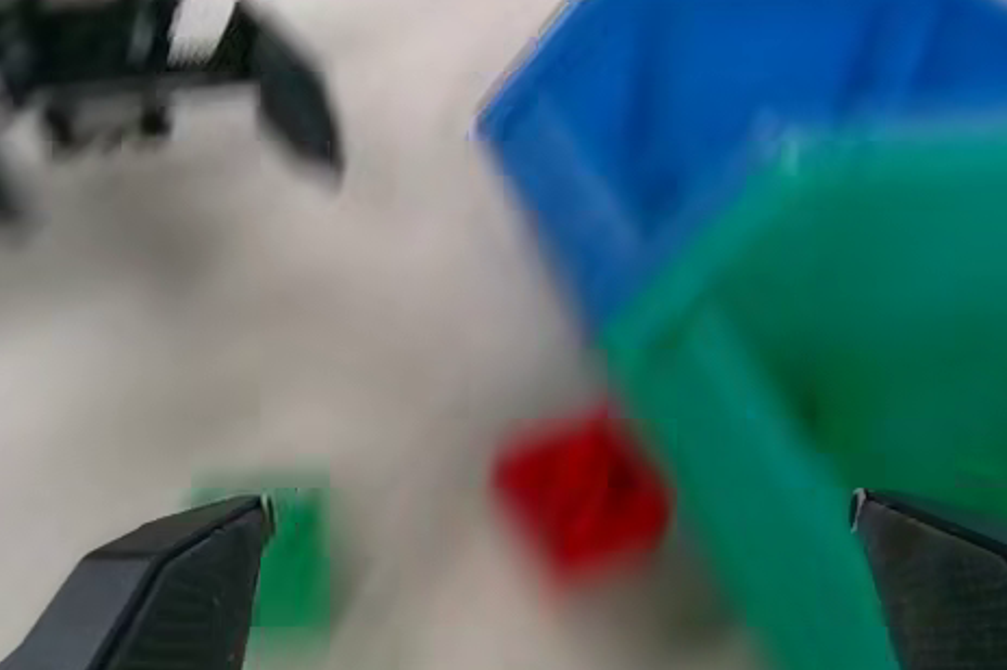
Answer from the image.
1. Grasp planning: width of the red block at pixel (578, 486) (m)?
around 0.036 m
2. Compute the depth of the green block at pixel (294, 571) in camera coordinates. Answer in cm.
around 20.0 cm
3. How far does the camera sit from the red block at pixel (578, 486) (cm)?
around 21.6 cm
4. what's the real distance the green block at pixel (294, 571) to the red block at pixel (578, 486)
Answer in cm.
around 7.2 cm
